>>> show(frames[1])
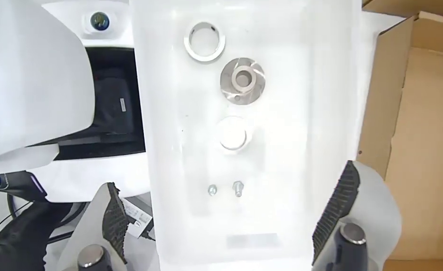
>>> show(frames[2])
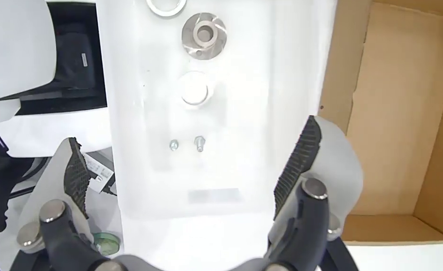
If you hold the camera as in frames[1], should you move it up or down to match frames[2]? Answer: Down
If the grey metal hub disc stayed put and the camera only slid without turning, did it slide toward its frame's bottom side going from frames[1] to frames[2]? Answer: Yes
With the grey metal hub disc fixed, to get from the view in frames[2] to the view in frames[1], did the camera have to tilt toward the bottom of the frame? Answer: No
